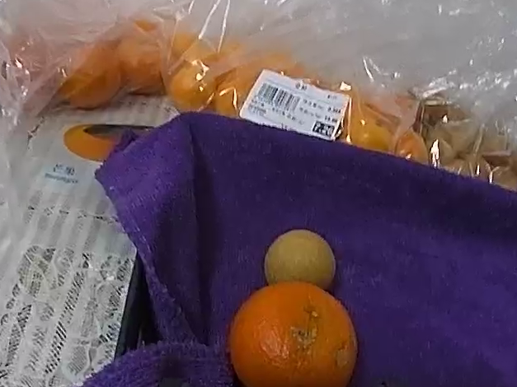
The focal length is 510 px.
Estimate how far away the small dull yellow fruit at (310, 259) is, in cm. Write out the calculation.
Real size ≈ 2.7 cm
Edges: (265, 255), (335, 262)
Size in the image = √((335 - 265)² + (262 - 255)²) = 70 px
Depth = focal length · real size / size in the image = 510 · 2.7 / 70 = 19.7 cm
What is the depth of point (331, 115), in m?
0.289
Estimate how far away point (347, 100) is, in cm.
29.2
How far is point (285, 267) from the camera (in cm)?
18.9
